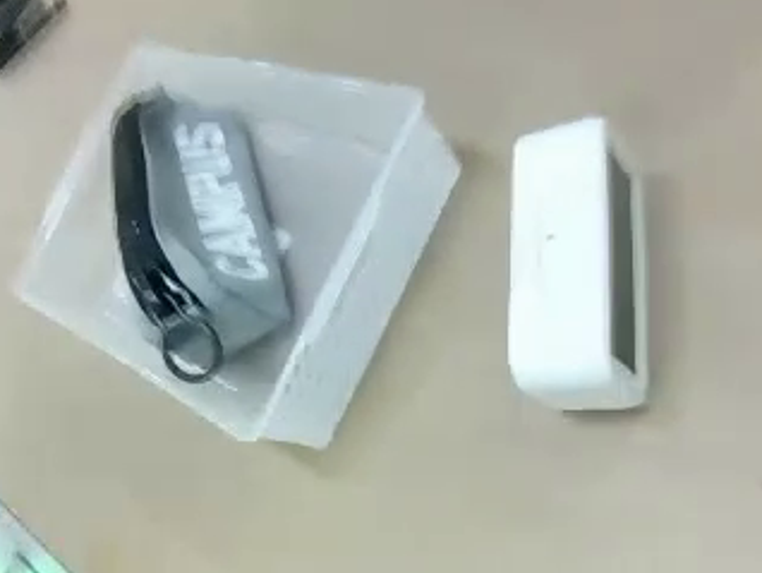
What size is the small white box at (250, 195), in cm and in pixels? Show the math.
Real span ≈ 21.3 cm
Edge pixels: (158, 386), (310, 74)
Apparent span = √((310 − 158)² + (386 − 74)²) = 347 px
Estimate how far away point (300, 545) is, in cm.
51.3
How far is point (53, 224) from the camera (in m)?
0.642
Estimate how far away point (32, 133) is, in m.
0.850
